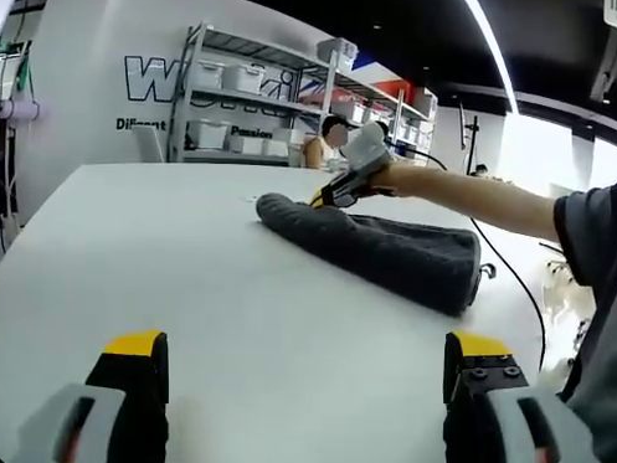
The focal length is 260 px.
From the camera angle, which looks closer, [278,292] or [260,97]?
[278,292]

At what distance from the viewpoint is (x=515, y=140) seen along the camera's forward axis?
171.44 inches

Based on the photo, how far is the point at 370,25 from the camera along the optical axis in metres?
2.639

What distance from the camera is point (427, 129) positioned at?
475.0 cm

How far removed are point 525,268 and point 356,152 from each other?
0.426m

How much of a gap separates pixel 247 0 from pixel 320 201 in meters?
3.078

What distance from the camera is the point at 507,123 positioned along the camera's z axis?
14.597 ft

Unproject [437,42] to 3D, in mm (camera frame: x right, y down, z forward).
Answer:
(1904, -2772, 2785)

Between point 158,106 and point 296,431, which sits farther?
point 158,106

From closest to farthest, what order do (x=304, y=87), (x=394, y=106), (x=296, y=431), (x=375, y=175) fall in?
(x=296, y=431), (x=375, y=175), (x=304, y=87), (x=394, y=106)

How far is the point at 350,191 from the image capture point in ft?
1.392

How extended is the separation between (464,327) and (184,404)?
254 mm

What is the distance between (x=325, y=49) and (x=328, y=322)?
327.8 cm

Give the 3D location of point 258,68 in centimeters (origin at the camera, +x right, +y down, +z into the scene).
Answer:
(-44.2, -139.2, 192.3)

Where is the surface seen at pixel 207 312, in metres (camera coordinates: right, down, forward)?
(-0.084, 0.068, 0.202)

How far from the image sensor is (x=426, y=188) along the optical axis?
38.0cm

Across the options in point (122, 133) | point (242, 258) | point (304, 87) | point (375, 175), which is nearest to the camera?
point (242, 258)

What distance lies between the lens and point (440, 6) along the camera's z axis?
1913 mm

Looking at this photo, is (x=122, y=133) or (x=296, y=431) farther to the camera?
(x=122, y=133)

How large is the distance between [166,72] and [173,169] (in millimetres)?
1936

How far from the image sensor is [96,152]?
176.0 centimetres

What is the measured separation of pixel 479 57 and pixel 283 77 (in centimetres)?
317.8

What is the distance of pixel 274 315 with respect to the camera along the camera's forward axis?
0.705 feet
